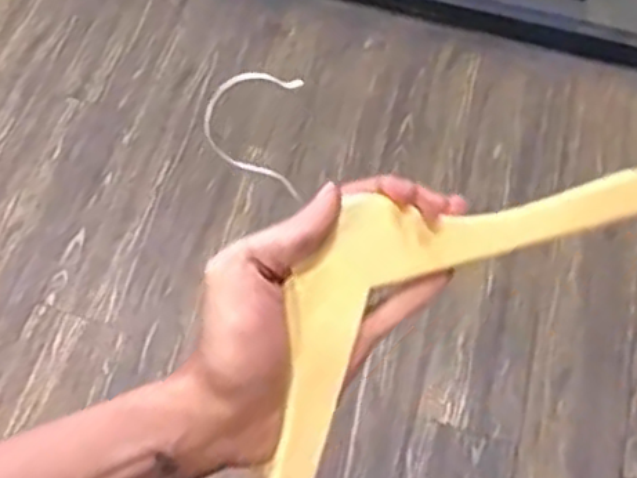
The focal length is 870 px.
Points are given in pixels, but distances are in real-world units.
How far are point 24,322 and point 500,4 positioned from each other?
4.094ft

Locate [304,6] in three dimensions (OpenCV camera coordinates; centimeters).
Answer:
(-3.2, -54.9, 199.9)

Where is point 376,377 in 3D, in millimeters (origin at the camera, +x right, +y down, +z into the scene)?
(104, 243, 1601)

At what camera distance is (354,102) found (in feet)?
5.964

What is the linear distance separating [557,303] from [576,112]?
45.5cm

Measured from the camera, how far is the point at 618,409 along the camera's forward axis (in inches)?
63.55

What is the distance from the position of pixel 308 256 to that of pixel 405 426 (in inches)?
47.64

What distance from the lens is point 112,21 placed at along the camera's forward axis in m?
1.957

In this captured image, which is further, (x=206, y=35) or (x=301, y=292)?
(x=206, y=35)

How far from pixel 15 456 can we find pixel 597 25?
6.009ft

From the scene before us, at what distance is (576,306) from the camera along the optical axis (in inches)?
66.99

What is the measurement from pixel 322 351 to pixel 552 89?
5.378ft

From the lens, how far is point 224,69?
1909 mm

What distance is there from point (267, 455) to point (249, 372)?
0.050m

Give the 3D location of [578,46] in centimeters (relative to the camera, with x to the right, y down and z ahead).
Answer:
(59.5, -44.2, 195.6)

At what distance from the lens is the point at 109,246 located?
171.3 cm

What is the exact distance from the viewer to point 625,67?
1932mm

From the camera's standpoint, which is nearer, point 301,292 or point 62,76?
point 301,292

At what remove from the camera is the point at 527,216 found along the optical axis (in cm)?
48.3

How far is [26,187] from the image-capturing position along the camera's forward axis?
1757 millimetres
